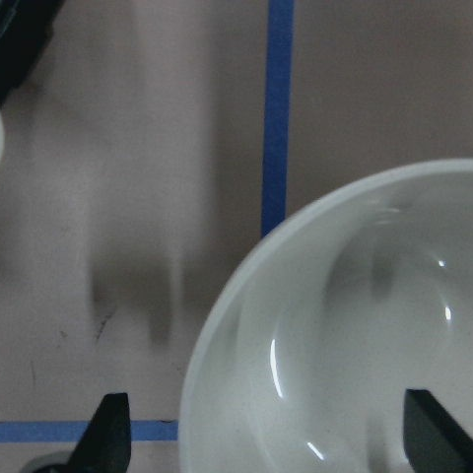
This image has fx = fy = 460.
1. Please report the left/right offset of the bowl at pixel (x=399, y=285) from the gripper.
My estimate is 61 millimeters to the right.
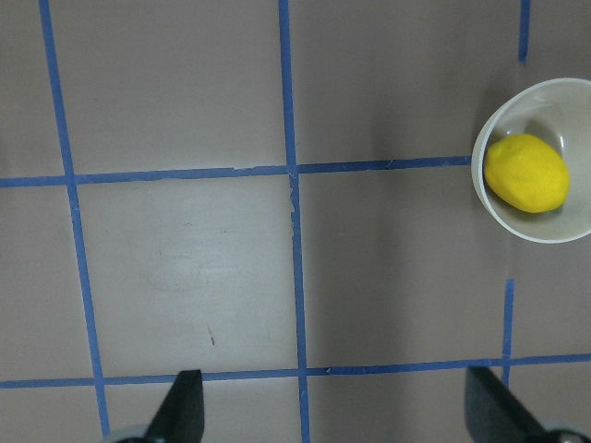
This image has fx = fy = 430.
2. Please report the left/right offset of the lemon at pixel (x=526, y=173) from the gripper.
My estimate is 201 millimeters to the right.
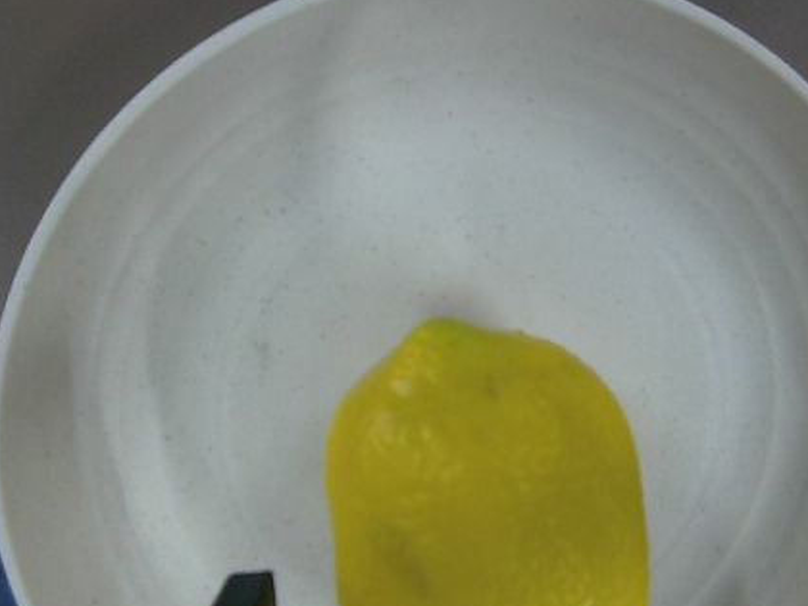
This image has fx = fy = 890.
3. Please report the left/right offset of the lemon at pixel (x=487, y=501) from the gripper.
My estimate is 10 millimeters to the left.
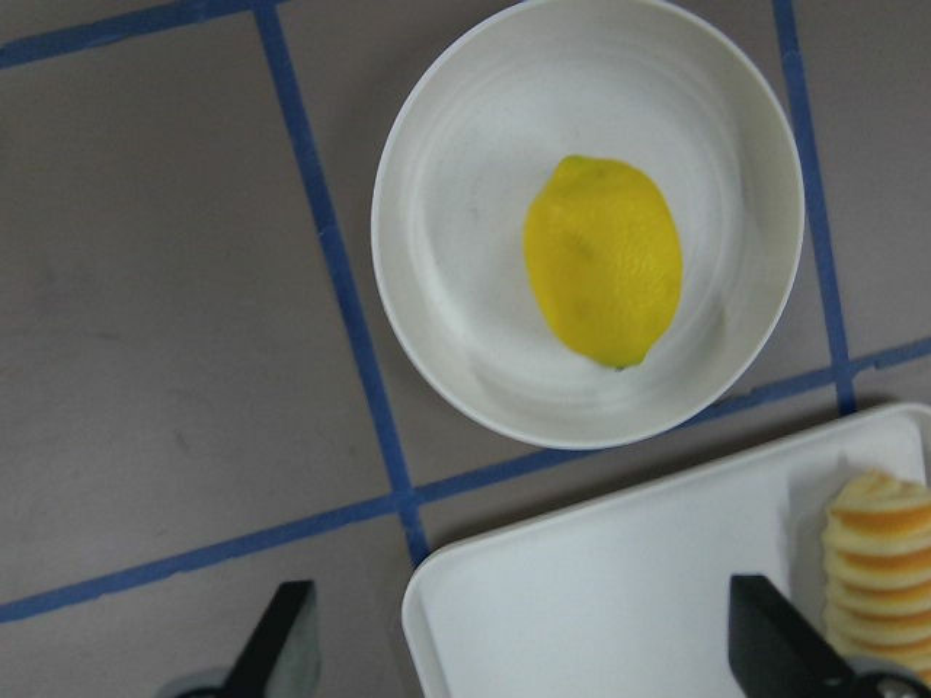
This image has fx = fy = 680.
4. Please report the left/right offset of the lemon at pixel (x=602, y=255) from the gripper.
My estimate is 40 millimeters to the right.
